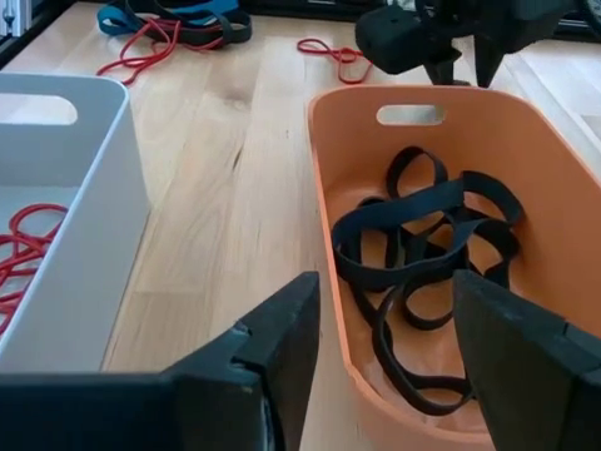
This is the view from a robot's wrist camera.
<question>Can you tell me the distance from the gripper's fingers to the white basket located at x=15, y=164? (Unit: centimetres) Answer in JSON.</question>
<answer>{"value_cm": 27.1}</answer>
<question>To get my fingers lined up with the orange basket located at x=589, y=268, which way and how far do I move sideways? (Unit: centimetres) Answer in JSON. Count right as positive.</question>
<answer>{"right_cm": 11.8}</answer>
